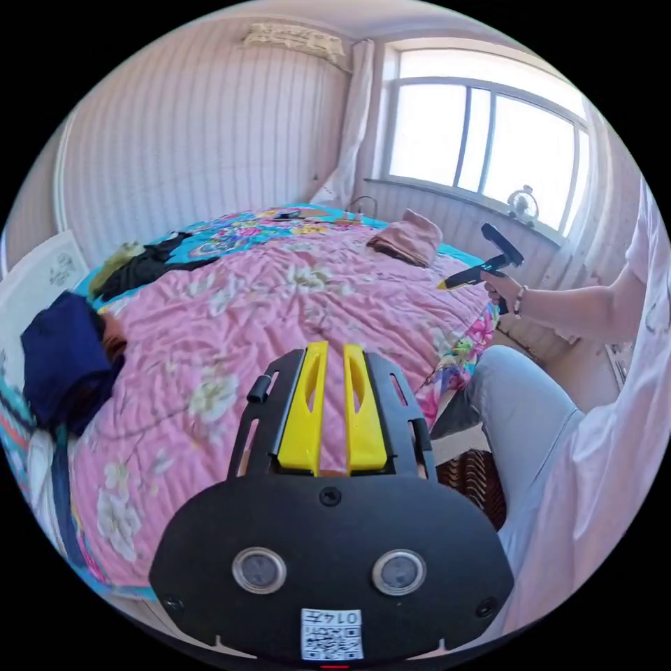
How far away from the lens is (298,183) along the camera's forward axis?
1.63 m

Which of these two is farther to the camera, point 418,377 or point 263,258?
point 263,258

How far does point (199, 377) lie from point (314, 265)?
49.8cm

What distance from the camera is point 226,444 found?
8.67 inches

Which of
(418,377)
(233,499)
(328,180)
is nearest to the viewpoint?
(233,499)

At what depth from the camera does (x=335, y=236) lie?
0.90 m

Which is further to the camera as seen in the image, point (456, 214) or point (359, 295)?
point (456, 214)

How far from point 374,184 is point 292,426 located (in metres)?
2.35

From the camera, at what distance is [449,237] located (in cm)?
141.8

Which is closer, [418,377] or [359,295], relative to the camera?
[418,377]

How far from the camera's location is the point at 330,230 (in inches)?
40.10

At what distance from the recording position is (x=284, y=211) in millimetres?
1381

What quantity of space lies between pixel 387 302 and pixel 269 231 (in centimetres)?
84.6

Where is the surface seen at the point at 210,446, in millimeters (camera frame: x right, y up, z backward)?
(-174, -142, -214)

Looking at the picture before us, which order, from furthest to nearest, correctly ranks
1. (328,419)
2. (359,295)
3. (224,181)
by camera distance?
(224,181), (359,295), (328,419)

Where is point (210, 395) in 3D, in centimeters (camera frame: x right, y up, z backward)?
(-20.3, -8.4, -26.9)

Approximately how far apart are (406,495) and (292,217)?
151.4cm

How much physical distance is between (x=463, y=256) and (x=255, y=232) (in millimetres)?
1159

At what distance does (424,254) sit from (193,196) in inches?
71.83

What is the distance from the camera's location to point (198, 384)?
0.917 ft

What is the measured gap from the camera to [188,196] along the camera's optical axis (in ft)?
3.50

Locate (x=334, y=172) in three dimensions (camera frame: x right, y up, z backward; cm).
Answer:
(-2.8, 176.2, -160.2)

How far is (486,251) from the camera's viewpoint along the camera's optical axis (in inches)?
48.78
